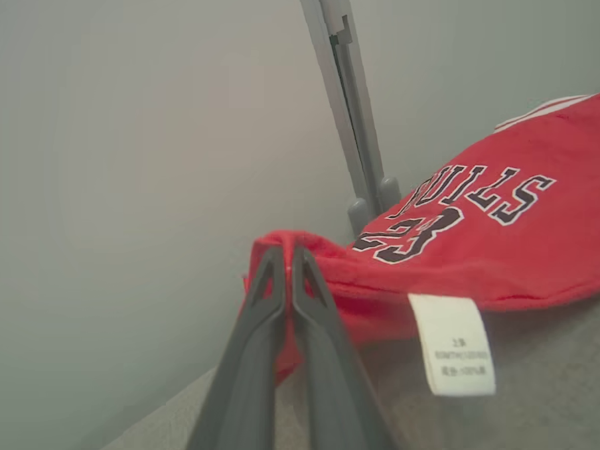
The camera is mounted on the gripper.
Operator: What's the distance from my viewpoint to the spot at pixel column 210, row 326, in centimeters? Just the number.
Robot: 44.3
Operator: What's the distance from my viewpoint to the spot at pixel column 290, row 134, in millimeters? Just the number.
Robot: 429
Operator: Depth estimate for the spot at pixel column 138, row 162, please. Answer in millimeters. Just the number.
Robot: 342
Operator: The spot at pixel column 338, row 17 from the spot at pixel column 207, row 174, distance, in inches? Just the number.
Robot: 10.3
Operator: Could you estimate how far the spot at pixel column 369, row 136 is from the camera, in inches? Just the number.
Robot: 19.7
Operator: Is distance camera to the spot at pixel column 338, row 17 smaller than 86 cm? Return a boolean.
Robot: True
